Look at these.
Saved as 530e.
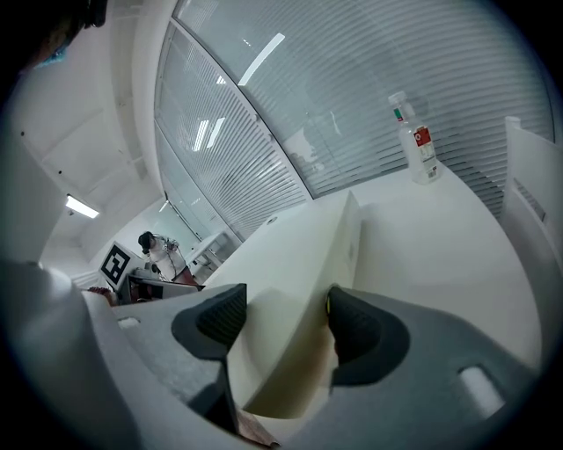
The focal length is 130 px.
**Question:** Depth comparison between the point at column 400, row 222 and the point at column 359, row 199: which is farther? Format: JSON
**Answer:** {"answer": "point at column 359, row 199"}

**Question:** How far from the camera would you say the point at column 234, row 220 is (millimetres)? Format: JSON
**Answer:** {"answer_mm": 1220}

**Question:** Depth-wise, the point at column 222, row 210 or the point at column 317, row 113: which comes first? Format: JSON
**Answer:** {"answer": "point at column 317, row 113"}

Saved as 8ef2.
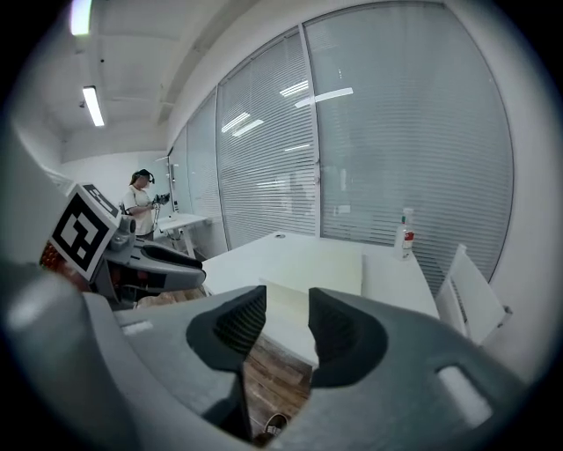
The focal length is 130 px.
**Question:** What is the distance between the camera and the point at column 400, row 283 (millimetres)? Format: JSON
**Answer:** {"answer_mm": 308}

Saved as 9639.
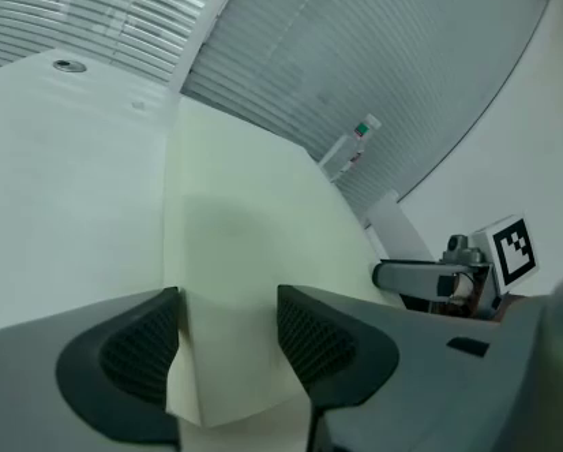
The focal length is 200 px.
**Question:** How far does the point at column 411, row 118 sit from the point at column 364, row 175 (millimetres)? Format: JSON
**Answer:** {"answer_mm": 274}

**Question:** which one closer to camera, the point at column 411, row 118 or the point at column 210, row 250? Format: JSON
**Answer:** {"answer": "point at column 210, row 250"}

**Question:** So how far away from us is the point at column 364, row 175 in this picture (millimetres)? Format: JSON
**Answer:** {"answer_mm": 804}

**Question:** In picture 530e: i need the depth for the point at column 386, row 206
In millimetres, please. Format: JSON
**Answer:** {"answer_mm": 256}

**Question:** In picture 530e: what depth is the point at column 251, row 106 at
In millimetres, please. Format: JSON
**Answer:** {"answer_mm": 453}

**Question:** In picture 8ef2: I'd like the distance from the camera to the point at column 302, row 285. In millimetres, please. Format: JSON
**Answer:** {"answer_mm": 293}

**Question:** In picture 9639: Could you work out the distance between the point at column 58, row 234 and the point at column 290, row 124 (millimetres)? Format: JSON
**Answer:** {"answer_mm": 563}

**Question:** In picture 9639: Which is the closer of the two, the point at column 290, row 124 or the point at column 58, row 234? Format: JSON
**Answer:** {"answer": "point at column 58, row 234"}

